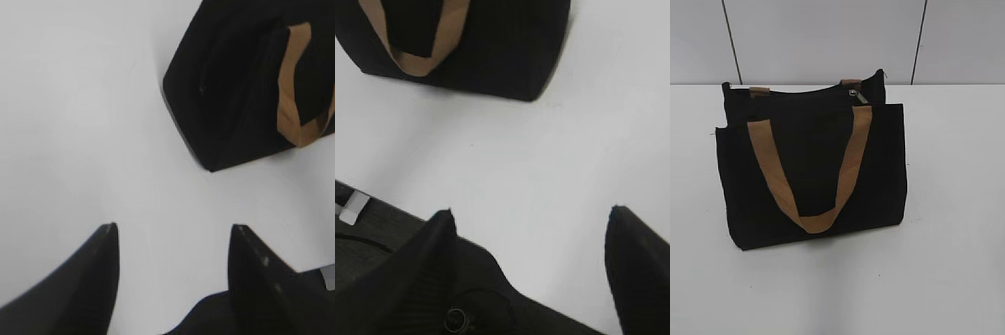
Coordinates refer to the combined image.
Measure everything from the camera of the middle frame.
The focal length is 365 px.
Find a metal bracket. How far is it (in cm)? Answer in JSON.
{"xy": [348, 209], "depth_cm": 132.4}
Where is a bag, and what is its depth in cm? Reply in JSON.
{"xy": [482, 48], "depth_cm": 38.5}
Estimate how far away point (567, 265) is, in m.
0.346
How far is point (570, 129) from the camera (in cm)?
41.1
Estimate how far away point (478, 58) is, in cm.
39.6
